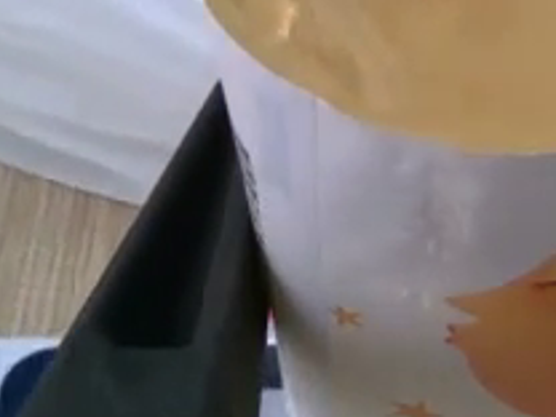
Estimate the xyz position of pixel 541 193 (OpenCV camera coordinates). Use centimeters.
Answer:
(2.1, -0.1, 6.8)

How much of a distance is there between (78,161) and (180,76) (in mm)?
52

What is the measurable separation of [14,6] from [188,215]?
19.9 cm

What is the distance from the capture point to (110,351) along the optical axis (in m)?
0.083

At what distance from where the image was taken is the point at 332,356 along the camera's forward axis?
0.098 meters

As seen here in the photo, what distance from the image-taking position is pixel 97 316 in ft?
0.282

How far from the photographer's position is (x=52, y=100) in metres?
0.293

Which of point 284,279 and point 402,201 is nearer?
point 402,201

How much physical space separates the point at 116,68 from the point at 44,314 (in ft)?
0.259

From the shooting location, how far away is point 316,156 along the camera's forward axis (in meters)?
0.073

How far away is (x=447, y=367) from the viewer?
91 mm

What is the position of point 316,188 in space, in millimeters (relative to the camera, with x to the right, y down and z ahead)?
(4, -2, 77)

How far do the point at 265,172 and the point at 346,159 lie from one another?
0.042 feet

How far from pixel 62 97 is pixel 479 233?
0.784 feet

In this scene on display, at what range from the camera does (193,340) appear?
0.276 feet

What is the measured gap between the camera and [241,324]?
0.092 metres

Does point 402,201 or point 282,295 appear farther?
point 282,295

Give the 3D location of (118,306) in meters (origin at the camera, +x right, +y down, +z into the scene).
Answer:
(-0.015, 0.009, 0.087)

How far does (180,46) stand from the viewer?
0.276 m
